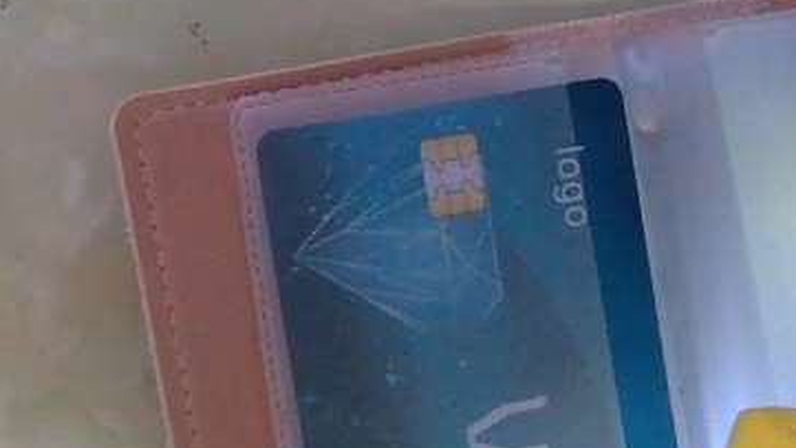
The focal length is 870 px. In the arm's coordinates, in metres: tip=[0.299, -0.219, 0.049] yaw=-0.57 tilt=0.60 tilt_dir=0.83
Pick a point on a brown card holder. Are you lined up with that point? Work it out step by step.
Brown card holder: pixel (175, 325)
Going straight down, the gripper lands at: (264, 343)
Error right in the image ≈ -0.013 m
Error up in the image ≈ 0.002 m
Image right, in the arm's axes = (cos(yaw), sin(yaw)) = (cos(-0.57), sin(-0.57)) = (0.842, -0.540)
Image up, in the arm's axes = (-sin(yaw), cos(yaw)) = (0.540, 0.842)
Move = error right * image right + error up * image up = -0.013 * (0.842, -0.540) + 0.002 * (0.540, 0.842) = (-0.010, 0.009) m
Target = tip + move = (0.299, -0.219) + (-0.010, 0.009) = (0.289, -0.210) m
Distance to move = sqrt((-0.010)^2 + 0.009^2) = 0.013 m
Lined up (within 0.02 m)? 0.013 < 0.02, so yes
